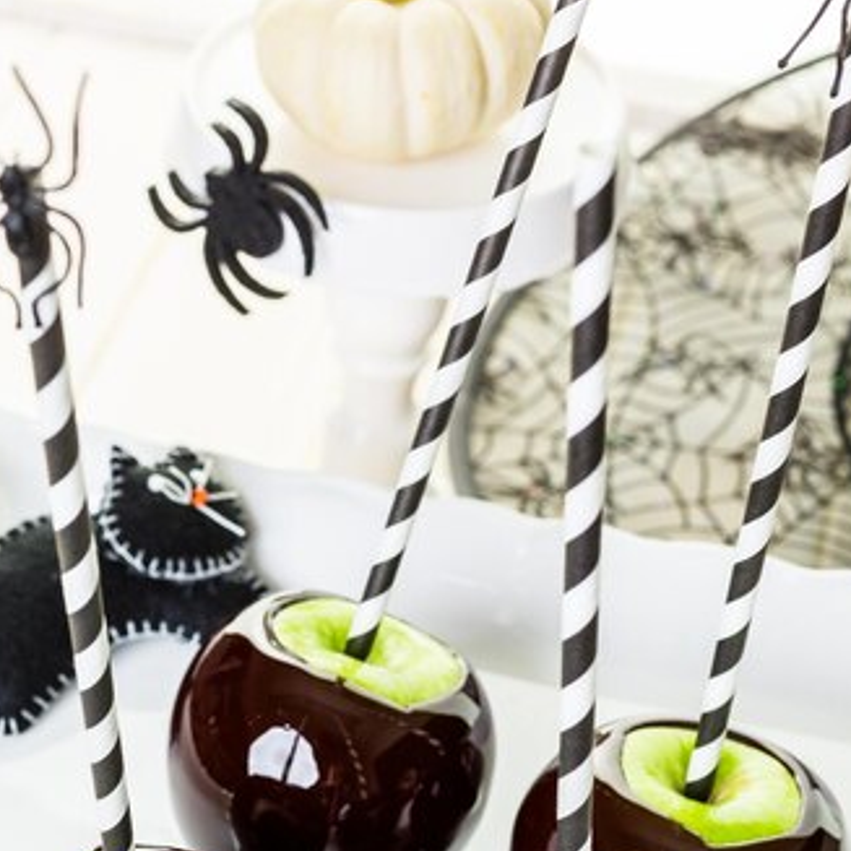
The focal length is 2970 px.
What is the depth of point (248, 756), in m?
0.669
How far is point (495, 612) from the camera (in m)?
0.787
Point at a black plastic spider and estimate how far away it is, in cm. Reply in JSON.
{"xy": [16, 196], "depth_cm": 50.3}
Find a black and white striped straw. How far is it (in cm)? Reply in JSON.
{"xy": [584, 602], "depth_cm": 53.4}
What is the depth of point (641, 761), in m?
0.662
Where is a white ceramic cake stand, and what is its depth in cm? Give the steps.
Location: (394, 235)
Edges: (186, 89), (513, 287)
Apparent size = sqrt((513 - 186)^2 + (287 - 89)^2) = 382 px
True size: about 10.3 cm
Distance = focal length * true size / apparent size = 2970 * 10.3 / 382 = 80.1 cm
